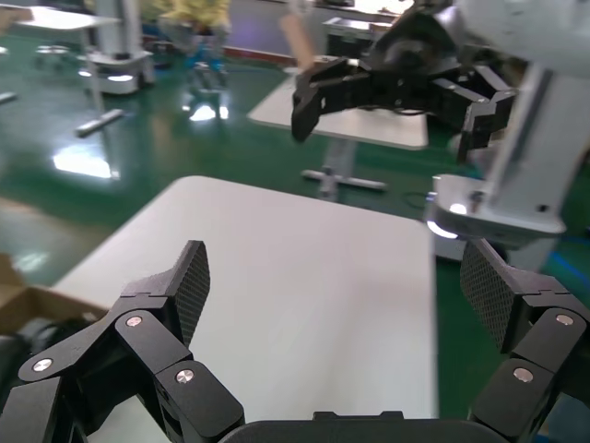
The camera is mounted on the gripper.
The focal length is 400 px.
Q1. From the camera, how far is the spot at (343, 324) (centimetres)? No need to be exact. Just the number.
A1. 61

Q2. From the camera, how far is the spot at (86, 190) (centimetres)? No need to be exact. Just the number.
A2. 235

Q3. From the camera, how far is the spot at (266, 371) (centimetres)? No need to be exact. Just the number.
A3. 54

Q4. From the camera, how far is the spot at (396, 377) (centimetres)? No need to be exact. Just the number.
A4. 54

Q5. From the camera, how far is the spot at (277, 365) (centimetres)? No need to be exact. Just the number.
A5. 54

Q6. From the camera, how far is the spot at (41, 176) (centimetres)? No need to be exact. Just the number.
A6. 245

